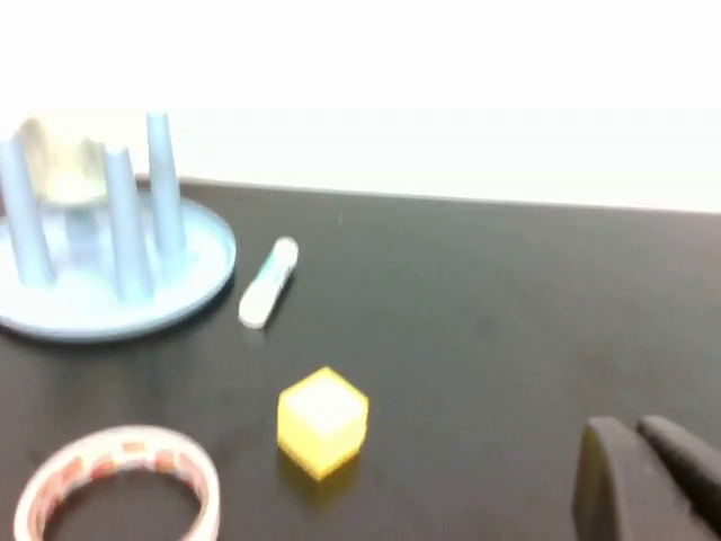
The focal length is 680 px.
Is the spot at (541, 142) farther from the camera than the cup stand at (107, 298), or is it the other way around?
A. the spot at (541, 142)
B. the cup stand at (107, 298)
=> A.
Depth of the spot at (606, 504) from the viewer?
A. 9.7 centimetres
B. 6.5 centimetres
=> A.
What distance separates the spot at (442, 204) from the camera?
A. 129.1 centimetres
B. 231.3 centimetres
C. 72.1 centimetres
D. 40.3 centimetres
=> C.
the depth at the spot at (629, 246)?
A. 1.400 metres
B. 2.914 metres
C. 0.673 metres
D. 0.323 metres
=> C.
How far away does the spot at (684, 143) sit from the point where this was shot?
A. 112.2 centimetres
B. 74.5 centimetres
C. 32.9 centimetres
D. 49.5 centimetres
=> B.
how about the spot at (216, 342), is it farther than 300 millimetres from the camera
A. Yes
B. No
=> A.
